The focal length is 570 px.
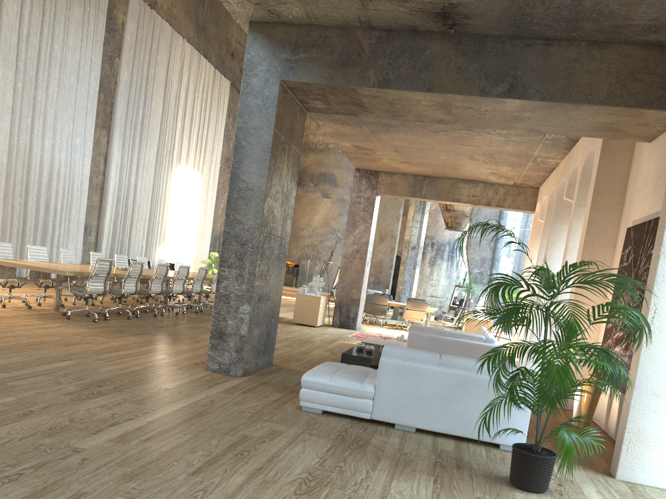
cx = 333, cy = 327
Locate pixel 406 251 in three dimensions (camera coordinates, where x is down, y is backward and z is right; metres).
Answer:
(-2.59, -19.59, 2.53)

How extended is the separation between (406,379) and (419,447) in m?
0.68

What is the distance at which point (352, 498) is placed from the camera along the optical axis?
3.41 meters

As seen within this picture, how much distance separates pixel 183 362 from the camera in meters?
6.81

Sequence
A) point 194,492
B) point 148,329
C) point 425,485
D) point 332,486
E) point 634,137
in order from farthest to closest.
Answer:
point 148,329 > point 634,137 > point 425,485 > point 332,486 > point 194,492

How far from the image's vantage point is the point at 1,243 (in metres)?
9.41

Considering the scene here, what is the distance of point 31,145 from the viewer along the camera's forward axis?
1401 cm

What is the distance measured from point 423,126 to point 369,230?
4.61 meters

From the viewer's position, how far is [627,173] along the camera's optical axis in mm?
7077

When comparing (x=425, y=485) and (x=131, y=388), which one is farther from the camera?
(x=131, y=388)

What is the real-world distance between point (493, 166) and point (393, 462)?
8.73 metres

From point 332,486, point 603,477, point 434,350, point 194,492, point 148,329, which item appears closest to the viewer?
point 194,492

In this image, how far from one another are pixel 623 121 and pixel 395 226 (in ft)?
48.3

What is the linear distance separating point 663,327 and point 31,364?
18.5ft

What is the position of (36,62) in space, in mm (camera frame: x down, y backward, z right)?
(-6384, -13808, -7157)

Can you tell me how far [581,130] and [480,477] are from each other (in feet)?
14.1

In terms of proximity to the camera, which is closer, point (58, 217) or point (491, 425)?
point (491, 425)

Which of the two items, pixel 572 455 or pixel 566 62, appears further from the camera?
pixel 566 62

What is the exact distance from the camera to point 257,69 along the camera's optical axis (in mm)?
6173

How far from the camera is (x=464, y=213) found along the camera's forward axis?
695 inches

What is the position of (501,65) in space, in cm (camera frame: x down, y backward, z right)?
(-259, -566, 167)

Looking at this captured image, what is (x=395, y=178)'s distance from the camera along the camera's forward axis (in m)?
13.5

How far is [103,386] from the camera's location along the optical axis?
5.13 meters
